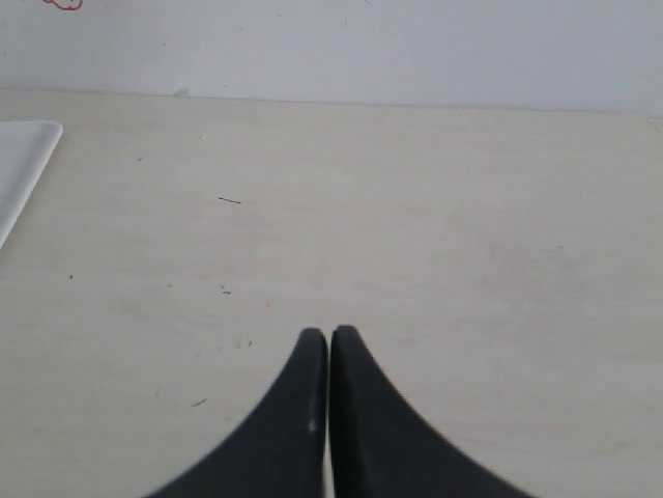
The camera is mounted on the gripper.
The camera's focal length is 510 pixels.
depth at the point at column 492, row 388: 12.7 inches
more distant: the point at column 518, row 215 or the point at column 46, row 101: The point at column 46, row 101
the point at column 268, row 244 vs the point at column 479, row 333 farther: The point at column 268, row 244
